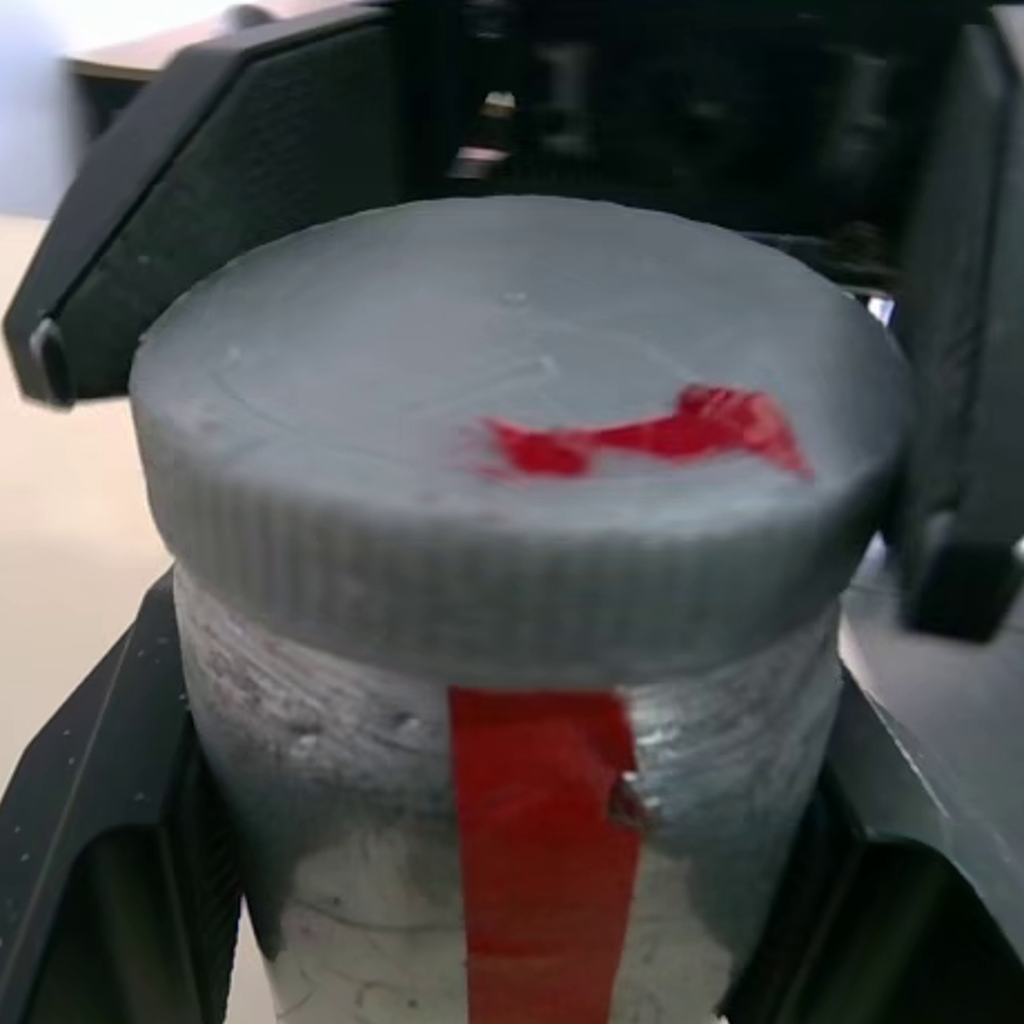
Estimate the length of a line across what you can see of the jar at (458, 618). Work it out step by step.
Physical span ~ 4.4 cm
Endpoints: (179, 618), (835, 618)
Span in the image = 835 - 179 = 656 px
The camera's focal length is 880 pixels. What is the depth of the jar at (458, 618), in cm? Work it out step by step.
Distance = focal length * physical span / span in the image = 880 * 4.4 / 656 = 5.9 cm
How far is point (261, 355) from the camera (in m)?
0.06
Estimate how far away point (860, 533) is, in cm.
5.4
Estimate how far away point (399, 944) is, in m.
0.06
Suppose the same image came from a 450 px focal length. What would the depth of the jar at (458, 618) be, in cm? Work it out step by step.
Distance = focal length * physical span / span in the image = 450 * 4.4 / 656 = 3.0 cm
